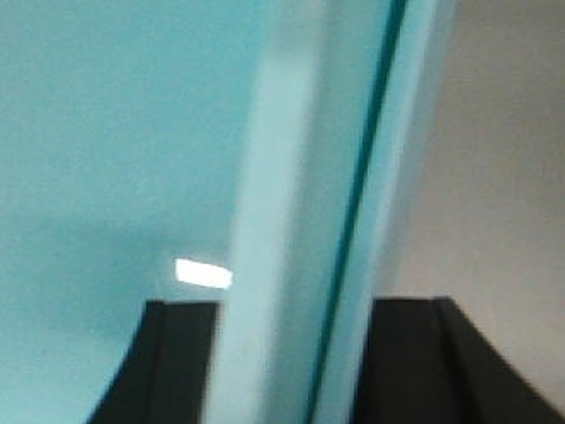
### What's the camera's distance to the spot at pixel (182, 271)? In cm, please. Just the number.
19

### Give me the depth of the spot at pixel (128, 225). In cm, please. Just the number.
19

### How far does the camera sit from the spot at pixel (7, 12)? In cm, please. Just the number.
19

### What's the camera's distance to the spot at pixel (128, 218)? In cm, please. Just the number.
19

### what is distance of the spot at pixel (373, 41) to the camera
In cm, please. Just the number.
11

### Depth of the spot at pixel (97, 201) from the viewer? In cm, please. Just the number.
19

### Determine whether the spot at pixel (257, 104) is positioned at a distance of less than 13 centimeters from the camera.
No.

